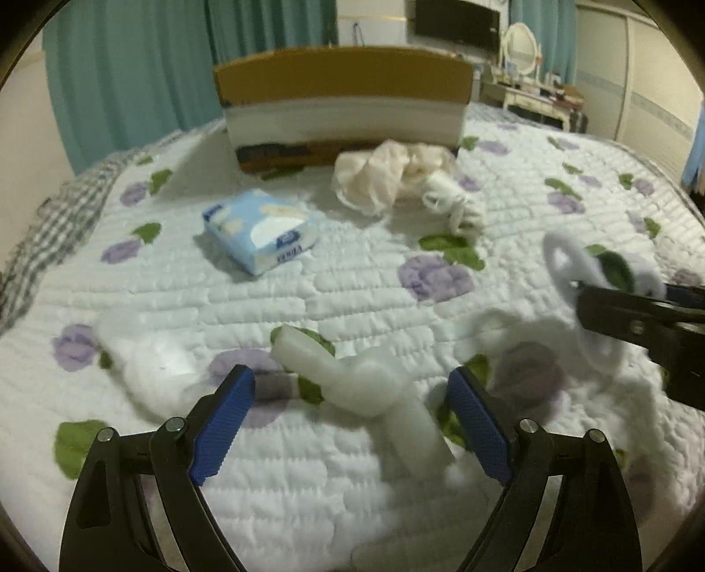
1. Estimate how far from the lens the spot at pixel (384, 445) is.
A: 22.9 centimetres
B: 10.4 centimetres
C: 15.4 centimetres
B
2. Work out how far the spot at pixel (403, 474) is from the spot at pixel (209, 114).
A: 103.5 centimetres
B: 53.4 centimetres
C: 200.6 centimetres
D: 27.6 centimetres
C
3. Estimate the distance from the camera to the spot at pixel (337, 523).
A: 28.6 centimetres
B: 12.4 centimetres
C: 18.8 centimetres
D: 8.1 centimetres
D
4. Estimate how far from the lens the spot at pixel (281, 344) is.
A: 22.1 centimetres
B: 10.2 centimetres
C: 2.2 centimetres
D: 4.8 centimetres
B
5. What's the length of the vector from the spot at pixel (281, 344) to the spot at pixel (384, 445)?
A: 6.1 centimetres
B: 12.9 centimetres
A
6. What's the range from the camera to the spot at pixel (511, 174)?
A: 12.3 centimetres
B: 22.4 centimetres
B
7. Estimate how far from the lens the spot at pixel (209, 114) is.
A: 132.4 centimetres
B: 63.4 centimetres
A
